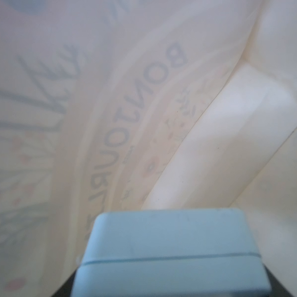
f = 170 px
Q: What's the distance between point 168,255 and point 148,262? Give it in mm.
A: Best guess: 7 millimetres.
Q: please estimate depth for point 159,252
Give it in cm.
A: It's roughly 5.8 centimetres from the lens.
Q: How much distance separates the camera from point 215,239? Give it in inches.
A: Its depth is about 2.3 inches.
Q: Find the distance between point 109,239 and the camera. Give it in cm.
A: Maybe 6.4 centimetres.
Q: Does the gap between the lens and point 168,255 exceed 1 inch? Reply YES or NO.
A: YES
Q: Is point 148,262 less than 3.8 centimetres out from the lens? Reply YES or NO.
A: NO
